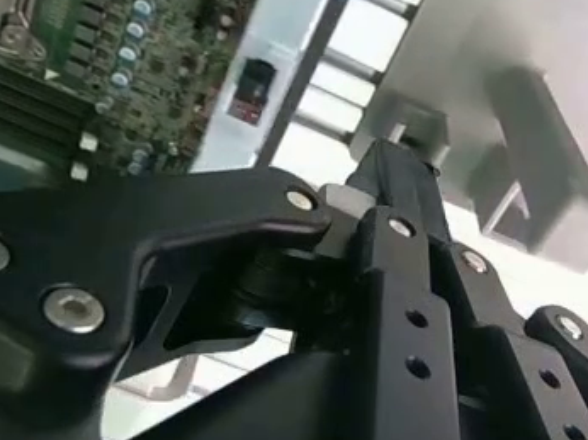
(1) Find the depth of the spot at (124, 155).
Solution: 38.3 centimeters
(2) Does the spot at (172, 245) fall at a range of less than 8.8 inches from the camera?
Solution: yes
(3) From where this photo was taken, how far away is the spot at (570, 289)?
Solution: 42.2 centimeters
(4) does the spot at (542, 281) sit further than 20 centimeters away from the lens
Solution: yes
